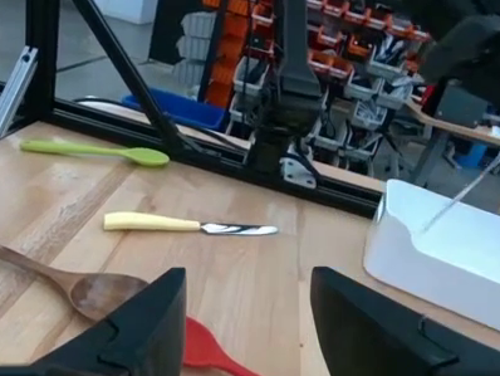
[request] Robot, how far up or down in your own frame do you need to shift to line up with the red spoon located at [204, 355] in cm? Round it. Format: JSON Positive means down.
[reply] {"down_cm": 15}
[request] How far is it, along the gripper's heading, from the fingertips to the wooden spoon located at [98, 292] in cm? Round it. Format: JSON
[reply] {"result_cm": 19}
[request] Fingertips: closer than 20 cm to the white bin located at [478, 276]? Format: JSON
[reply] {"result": false}
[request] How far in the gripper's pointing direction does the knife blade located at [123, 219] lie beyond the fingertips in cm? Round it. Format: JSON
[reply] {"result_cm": 31}
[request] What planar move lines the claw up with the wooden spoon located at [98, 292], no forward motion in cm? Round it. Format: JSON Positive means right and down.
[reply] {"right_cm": -10, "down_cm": 12}
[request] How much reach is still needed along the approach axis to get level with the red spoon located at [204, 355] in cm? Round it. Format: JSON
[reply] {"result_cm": 15}
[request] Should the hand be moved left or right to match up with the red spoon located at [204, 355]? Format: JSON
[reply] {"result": "left"}
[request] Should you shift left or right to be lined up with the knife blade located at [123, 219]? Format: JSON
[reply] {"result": "left"}
